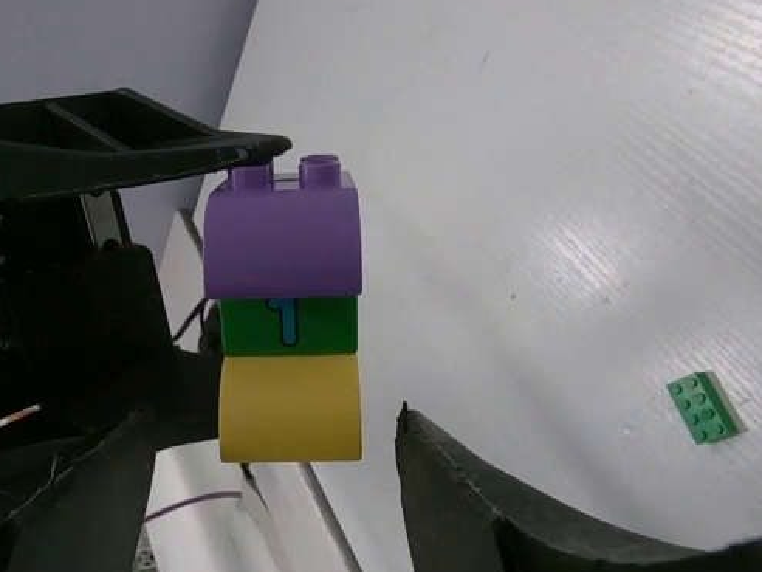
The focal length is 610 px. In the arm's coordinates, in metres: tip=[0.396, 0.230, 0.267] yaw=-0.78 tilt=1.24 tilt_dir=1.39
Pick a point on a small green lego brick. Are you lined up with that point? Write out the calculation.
Small green lego brick: at (697, 394)
Where the gripper would land if it went straight down: (750, 389)
Offset right in the picture ≈ -0.018 m
Offset up in the picture ≈ -0.003 m
Picture right, in the arm's axes = (cos(yaw), sin(yaw)) = (cos(-0.78), sin(-0.78)) = (0.711, -0.703)
Picture up, in the arm's axes = (-sin(yaw), cos(yaw)) = (0.703, 0.711)
Move = offset right * picture right + offset up * picture up = -0.018 * (0.711, -0.703) + (-0.003) * (0.703, 0.711) = (-0.015, 0.011) m
New position = tip + move = (0.396, 0.230) + (-0.015, 0.011) = (0.381, 0.241) m
Length of the move = sqrt((-0.015)^2 + 0.011^2) = 0.019 m
Lined up (within 0.02 m)? 0.019 < 0.02, so yes
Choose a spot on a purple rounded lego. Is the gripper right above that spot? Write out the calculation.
Purple rounded lego: at (281, 234)
Where the gripper would land if it went straight down: (750, 389)
Offset right in the picture ≈ 0.024 m (measured in the arm's xy plane; from this camera angle, the point appears left of the landing spot)
Offset up in the picture ≈ 0.040 m
Picture right, in the arm's axes = (cos(yaw), sin(yaw)) = (cos(-0.78), sin(-0.78)) = (0.711, -0.703)
Picture up, in the arm's axes = (-sin(yaw), cos(yaw)) = (0.703, 0.711)
Move = offset right * picture right + offset up * picture up = 0.024 * (0.711, -0.703) + 0.040 * (0.703, 0.711) = (0.045, 0.012) m
New position = tip + move = (0.396, 0.230) + (0.045, 0.012) = (0.441, 0.242) m
Length of the move = sqrt(0.045^2 + 0.012^2) = 0.047 m
Lined up (within 0.02 m)? 0.047 >= 0.02, so no
